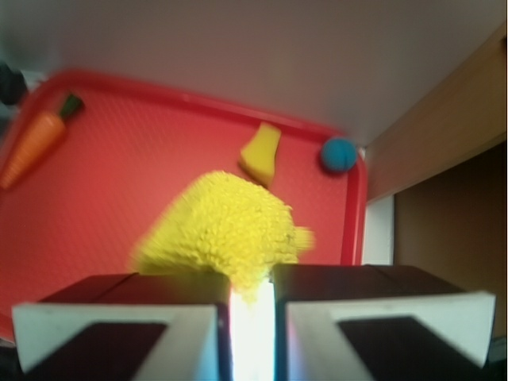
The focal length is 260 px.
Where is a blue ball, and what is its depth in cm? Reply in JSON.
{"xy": [337, 151], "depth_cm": 29.2}
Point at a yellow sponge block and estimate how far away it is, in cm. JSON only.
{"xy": [258, 154], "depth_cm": 29.2}
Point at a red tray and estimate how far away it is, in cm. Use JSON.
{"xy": [141, 139], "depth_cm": 31.2}
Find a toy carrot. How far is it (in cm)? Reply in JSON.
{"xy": [44, 131], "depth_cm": 29.0}
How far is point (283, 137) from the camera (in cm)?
33.2
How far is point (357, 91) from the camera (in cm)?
26.6
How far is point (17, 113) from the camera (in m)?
0.300
